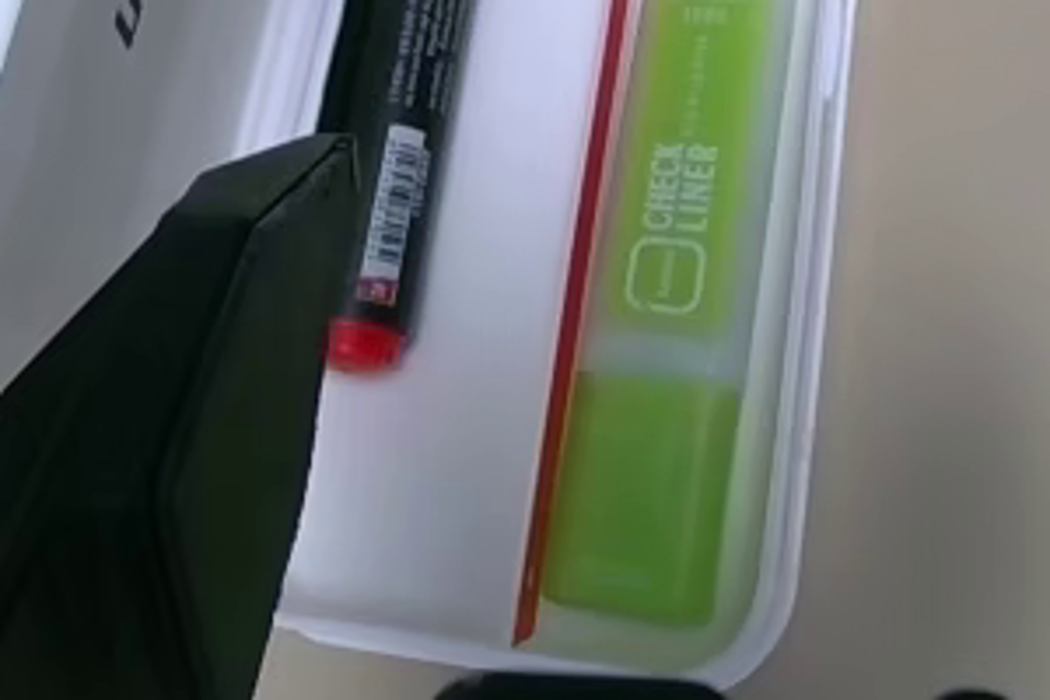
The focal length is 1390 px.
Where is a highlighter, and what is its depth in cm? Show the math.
Location: (645, 463)
Endpoints: (596, 257), (759, 281)
Apparent span = sqrt((759 - 596)**2 + (281 - 257)**2) = 165 px
True span ~ 2.5 cm
Distance = focal length * true span / apparent span = 1390 * 2.5 / 165 = 21.1 cm
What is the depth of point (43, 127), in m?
0.16
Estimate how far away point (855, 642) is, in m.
0.20
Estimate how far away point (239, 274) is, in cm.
9.8
